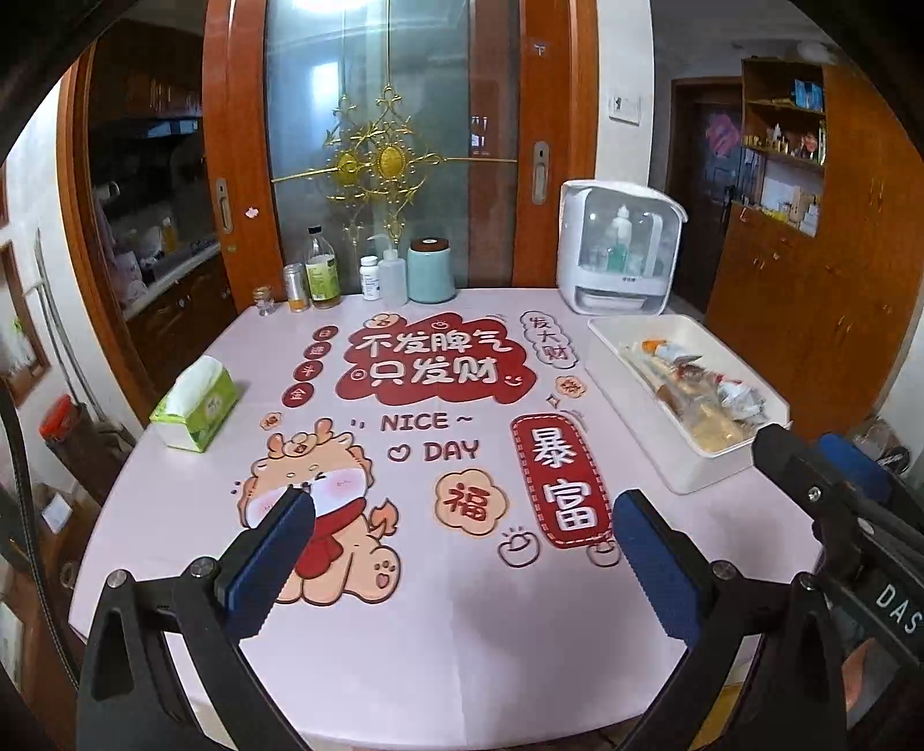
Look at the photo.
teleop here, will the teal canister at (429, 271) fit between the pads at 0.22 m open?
Yes.

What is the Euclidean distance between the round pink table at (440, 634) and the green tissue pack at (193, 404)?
0.437 m.

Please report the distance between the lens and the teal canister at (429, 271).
0.741 m.

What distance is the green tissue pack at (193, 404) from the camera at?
0.405 m.

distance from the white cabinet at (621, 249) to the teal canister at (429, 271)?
0.420 m.

